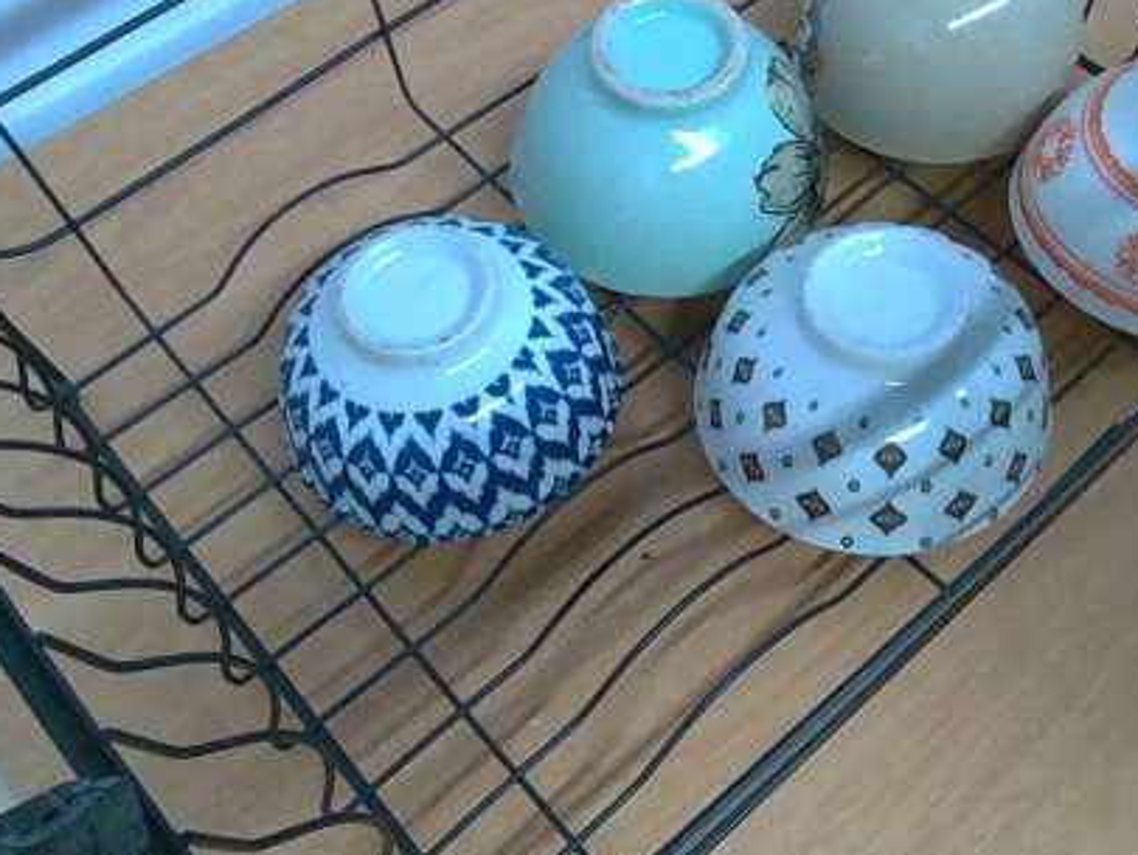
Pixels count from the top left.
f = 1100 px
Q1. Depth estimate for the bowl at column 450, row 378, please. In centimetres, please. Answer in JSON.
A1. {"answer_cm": 32.3}

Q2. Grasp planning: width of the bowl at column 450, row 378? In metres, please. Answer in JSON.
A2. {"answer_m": 0.104}

